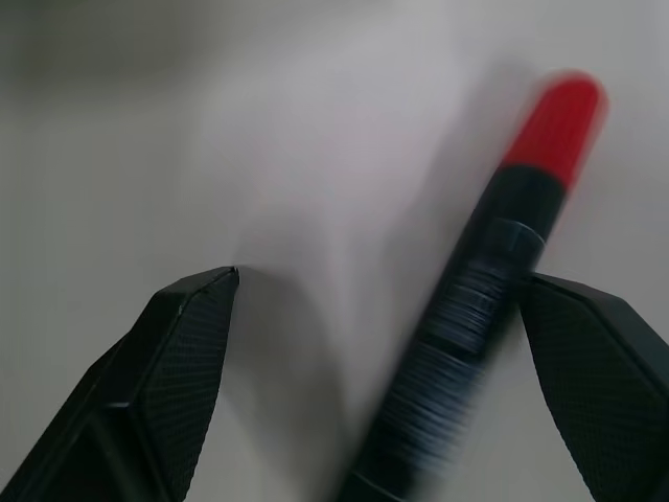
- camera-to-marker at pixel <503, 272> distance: 0.090 m
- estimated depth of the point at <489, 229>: 0.093 m
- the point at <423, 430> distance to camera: 0.079 m
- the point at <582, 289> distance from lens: 0.077 m
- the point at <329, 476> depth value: 0.093 m
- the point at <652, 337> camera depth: 0.064 m
